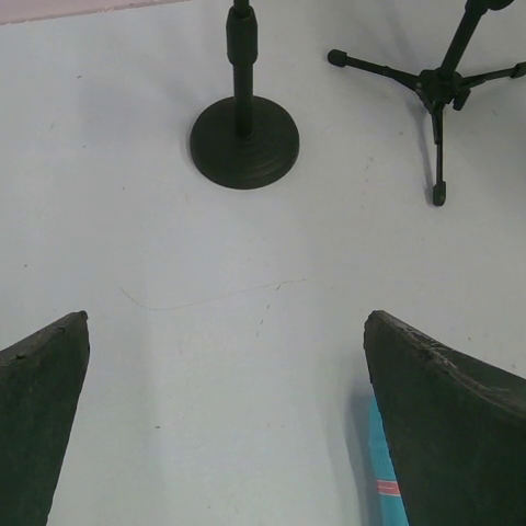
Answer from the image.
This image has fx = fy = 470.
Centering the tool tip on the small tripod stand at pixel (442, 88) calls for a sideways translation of 8.3 in right.
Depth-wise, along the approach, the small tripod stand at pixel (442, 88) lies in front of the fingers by 13.8 in.
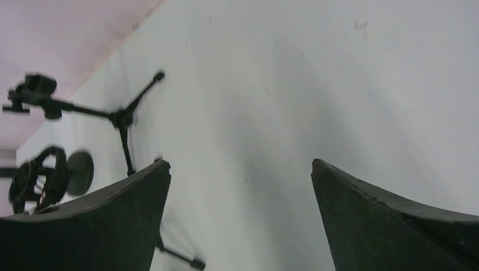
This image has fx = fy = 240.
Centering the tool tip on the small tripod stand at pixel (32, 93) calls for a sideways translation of 11.0 in left.
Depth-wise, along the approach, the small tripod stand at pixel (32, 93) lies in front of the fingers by 6.6 in.
